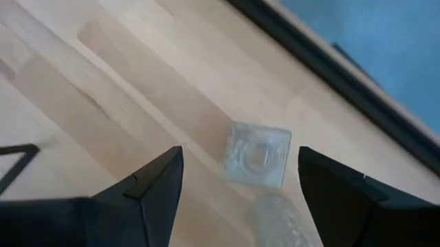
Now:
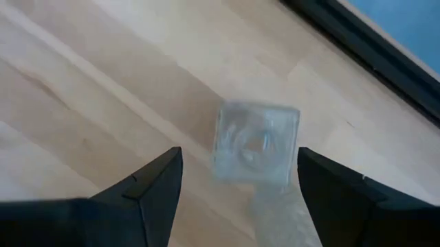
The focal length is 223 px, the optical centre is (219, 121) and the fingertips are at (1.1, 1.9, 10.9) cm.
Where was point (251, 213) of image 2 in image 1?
[251, 217]
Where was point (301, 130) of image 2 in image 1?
[292, 147]
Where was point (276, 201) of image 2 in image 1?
[272, 205]
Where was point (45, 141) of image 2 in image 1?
[87, 144]
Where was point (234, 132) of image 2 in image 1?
[240, 146]
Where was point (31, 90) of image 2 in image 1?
[82, 102]
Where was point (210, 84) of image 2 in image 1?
[223, 108]
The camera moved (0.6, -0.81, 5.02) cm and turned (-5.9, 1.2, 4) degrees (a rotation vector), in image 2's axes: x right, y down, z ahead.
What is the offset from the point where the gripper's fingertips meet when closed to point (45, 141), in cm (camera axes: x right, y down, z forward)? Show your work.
Same point in image 1: (87, 144)
Lens distortion: small
Without the rotation = (87, 144) rotated by (5.9, -1.2, -4) degrees = (83, 130)
Shift in x = 83 − 45 = 38 px
Pixels from centre = 83 − 219 = -136 px
Depth = (focal length × move right − pixels from centre × move ahead) / shift = (223 × 0.6 − (-136) × 5.02) / 38 = (133.8 − (-682.72)) / 38 = 816.52 / 38 = 21.5 cm
Right of the camera ≈ -17.0 cm
Down from the camera ≈ 2.0 cm
Offset = (right, down, depth) − fingertips = (-17.0, 2.0, 21.5) − (1.1, 1.9, 10.9) = (-18.1, 0.1, 10.6) cm
Between the fingers? no
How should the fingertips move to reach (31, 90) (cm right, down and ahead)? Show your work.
Same point in image 1: (82, 102)
Lens distortion: small
Without the rotation = (82, 102) rotated by (5.9, -1.2, -4) degrees = (72, 88)
Shift in x = 72 − 31 = 41 px
Pixels from centre = 72 − 219 = -147 px
Depth = (focal length × move right − pixels from centre × move ahead) / shift = (223 × 0.6 − (-147) × 5.02) / 41 = (133.8 − (-737.94)) / 41 = 871.74 / 41 = 21.3 cm
Right of the camera ≈ -18.2 cm
Down from the camera ≈ -3.0 cm
Offset = (right, down, depth) − fingertips = (-18.2, -3.0, 21.3) − (1.1, 1.9, 10.9) = (-19.3, -4.9, 10.4) cm
Between the fingers? no
